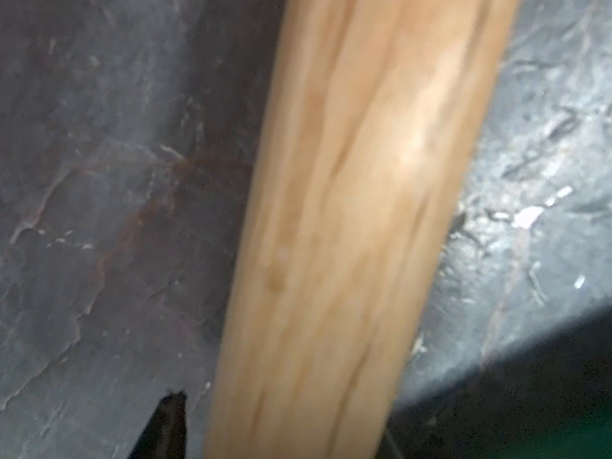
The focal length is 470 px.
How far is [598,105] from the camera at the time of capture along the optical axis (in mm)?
84

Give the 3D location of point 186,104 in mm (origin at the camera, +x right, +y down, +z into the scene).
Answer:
(-23, -22, 86)

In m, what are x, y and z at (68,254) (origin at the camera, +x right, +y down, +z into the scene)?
(-0.052, 0.005, 0.100)

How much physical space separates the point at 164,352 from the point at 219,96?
0.058m

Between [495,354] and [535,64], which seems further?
[495,354]

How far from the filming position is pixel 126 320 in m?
0.106

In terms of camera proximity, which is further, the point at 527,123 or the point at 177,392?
the point at 177,392

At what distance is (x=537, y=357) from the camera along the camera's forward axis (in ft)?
0.346

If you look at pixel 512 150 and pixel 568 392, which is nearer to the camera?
pixel 512 150

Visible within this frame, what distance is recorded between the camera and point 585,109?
84 millimetres

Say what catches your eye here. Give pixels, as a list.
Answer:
- pale wooden handle [388, 83]

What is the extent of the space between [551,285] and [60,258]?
101 millimetres

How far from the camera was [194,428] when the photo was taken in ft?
0.389

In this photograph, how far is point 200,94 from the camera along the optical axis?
8.5 centimetres

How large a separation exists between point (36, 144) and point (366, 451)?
0.262ft

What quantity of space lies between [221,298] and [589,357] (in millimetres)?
76

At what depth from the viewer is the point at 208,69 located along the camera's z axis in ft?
0.272

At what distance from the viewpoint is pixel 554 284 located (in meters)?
0.098
